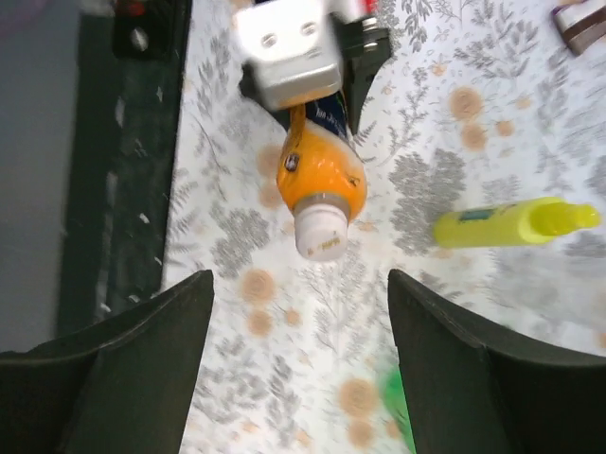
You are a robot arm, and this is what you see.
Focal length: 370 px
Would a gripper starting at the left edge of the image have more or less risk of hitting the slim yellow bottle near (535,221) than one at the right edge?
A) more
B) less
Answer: B)
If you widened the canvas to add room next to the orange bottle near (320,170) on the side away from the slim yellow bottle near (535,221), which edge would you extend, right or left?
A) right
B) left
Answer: B)
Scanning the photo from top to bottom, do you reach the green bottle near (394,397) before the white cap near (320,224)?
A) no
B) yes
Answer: A)
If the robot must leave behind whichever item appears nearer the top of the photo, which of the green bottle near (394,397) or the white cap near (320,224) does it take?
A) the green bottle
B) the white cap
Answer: A)
